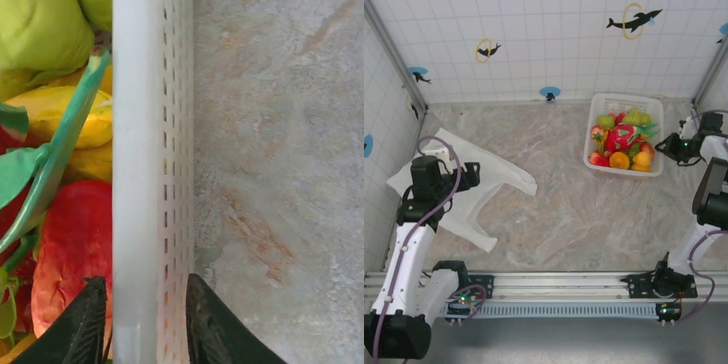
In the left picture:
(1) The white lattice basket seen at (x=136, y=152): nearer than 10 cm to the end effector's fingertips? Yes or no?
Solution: yes
